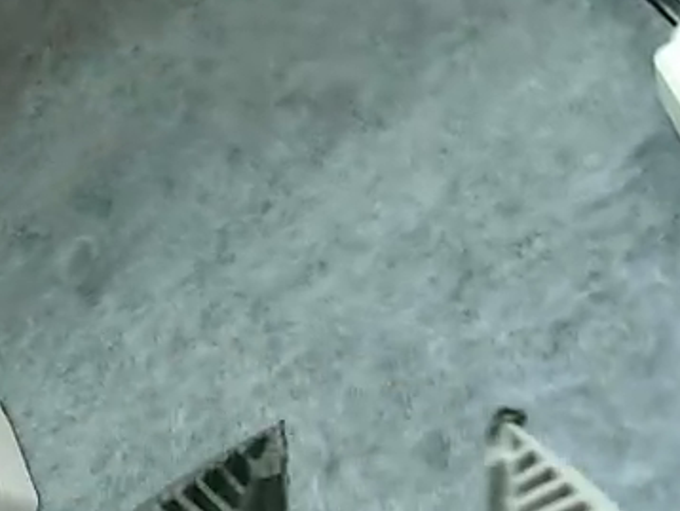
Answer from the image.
> What's the camera's distance to the spot at (572, 403) (cm)? Just the number.
18.6
> How much distance separates the camera from the spot at (428, 168) (cm)? Just the number.
23.6
> What's the range from the camera to the spot at (365, 206) (cm)? Just the number.
23.9
> Guess how far the spot at (492, 103) is from the lens. Give it in cm. Just the number.
23.7
> Checking: how far is the spot at (394, 181) from the spot at (428, 168) (cm)? Just the number.
1.0
> What's the range from the camera to the spot at (217, 447) (cm)? Just the number.
22.2
